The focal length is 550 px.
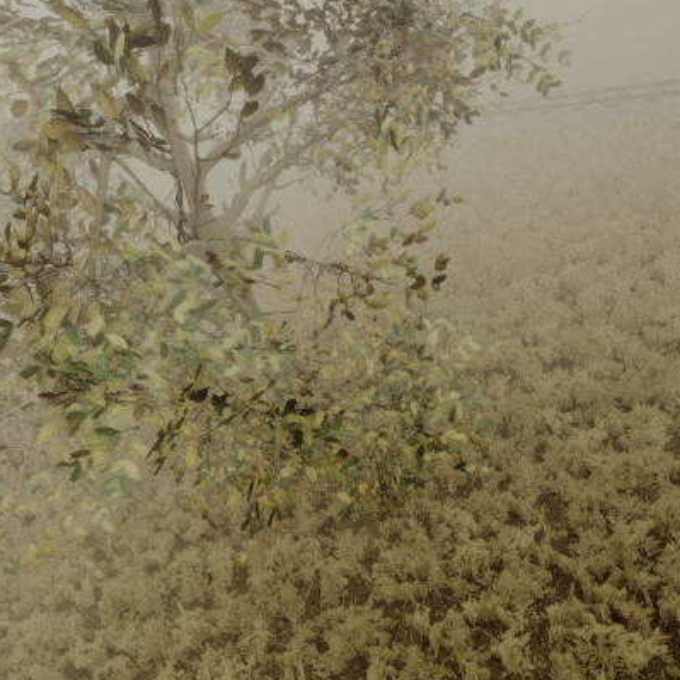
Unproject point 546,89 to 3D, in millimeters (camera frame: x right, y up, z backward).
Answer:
(2310, 2882, -6508)

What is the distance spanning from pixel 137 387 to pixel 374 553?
219 inches

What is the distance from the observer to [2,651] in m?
8.16

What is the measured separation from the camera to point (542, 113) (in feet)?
77.3

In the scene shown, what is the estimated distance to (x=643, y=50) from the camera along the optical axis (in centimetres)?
3045

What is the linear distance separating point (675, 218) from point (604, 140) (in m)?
7.01

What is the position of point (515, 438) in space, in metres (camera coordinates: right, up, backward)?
(2.86, -1.64, -9.55)

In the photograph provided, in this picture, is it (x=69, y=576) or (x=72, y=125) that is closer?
(x=72, y=125)

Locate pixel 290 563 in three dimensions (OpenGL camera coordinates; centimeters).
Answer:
(-81, -340, -835)

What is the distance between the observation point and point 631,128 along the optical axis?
19.7m

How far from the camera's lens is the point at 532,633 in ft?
23.5

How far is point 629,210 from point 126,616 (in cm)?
1507

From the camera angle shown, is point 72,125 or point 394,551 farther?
point 394,551

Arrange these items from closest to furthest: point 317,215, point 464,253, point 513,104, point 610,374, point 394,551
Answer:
point 394,551 → point 610,374 → point 464,253 → point 317,215 → point 513,104

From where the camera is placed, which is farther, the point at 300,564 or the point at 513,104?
the point at 513,104

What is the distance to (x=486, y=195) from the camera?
1873 centimetres

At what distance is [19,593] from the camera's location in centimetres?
897

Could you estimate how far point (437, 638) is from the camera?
280 inches

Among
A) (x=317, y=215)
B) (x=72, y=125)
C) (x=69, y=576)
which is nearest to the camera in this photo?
(x=72, y=125)

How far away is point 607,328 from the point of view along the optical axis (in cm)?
1107

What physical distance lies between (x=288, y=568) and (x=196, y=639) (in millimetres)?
1621
